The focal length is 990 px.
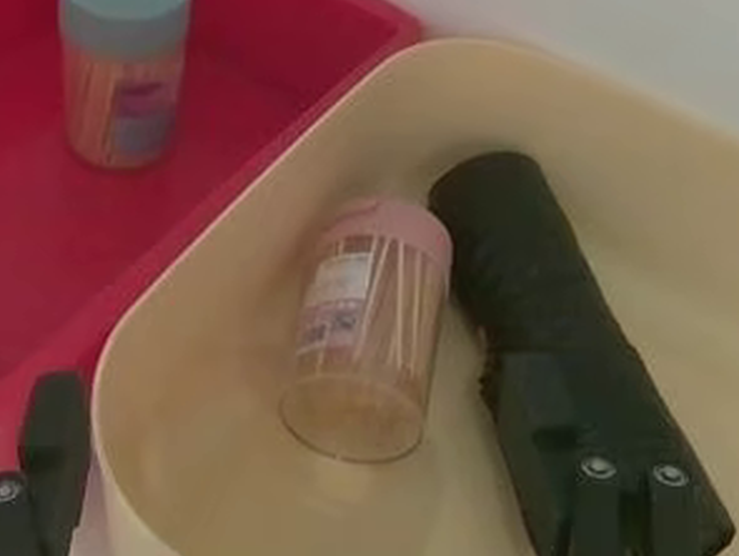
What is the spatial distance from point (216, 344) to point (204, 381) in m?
0.013

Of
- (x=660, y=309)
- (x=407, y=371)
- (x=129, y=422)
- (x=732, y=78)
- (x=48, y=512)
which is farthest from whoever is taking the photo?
(x=660, y=309)

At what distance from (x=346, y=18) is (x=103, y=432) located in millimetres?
212

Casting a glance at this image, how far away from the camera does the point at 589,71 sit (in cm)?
37.6

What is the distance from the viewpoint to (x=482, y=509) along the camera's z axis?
0.338 m

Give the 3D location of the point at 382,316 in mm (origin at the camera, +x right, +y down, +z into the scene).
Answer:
(3, 12, 320)

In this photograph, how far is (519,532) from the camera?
1.104 feet

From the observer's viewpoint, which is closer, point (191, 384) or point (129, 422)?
point (129, 422)

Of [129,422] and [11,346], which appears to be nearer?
[129,422]

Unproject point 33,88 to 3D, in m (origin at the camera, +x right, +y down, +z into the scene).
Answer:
(-0.145, -0.081, 0.408)

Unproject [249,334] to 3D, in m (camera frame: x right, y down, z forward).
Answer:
(-0.043, 0.020, 0.349)

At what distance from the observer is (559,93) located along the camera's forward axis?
1.248ft

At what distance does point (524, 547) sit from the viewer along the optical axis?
33.4 cm

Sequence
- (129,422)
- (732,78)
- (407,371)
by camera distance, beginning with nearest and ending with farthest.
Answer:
(129,422) → (407,371) → (732,78)

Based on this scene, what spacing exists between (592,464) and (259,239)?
181mm

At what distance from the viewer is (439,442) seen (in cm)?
34.9

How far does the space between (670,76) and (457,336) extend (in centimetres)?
12.4

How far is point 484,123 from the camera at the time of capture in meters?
0.396

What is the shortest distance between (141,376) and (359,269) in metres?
0.087

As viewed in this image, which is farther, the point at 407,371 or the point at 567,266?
the point at 567,266

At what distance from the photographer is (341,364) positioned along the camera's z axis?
31.0 cm

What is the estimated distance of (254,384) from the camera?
0.346 m

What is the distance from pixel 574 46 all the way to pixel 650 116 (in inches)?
1.54
